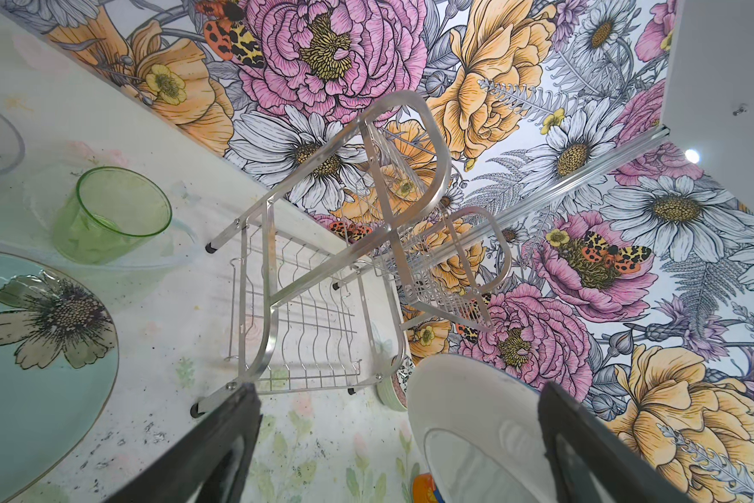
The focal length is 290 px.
Question: Which side of the gripper, from the camera's view, would an incorrect description put the green tumbler on, right or left?
Answer: Right

Question: If the green tumbler were pushed a little toward the right edge of the frame, would it get farther from the centre?
Answer: No

